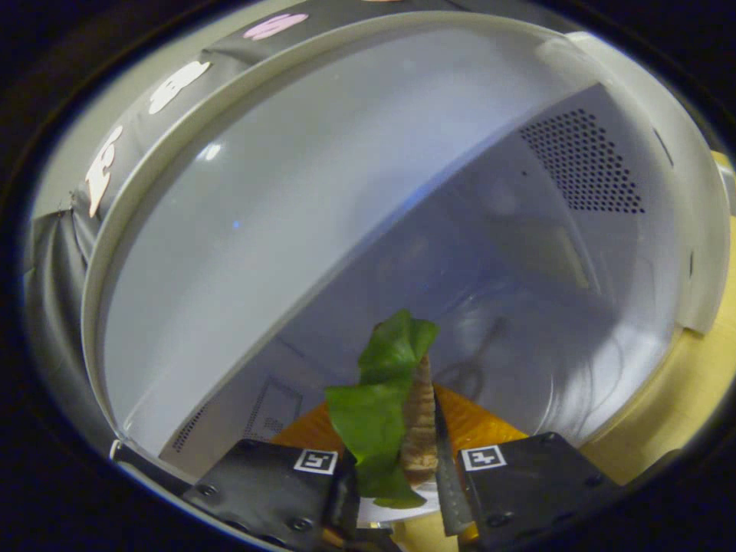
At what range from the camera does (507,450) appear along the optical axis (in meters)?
0.05

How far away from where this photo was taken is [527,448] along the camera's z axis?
51 mm

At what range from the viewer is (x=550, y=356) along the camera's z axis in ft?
0.48

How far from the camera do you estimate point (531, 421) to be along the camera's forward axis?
118 millimetres

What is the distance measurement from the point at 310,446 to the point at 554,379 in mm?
177

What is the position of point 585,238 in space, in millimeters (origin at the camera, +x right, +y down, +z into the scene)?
(188, -40, 148)

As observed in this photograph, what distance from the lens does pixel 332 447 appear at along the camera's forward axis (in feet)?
0.24

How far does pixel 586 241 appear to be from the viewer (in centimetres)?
14.7

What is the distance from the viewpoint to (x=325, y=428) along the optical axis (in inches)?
3.45

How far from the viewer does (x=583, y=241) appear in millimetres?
151

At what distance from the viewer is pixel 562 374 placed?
12.9cm

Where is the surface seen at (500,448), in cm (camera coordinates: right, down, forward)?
(4.5, 7.0, 5.6)

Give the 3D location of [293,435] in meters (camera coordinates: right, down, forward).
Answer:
(-0.035, 0.077, 0.081)
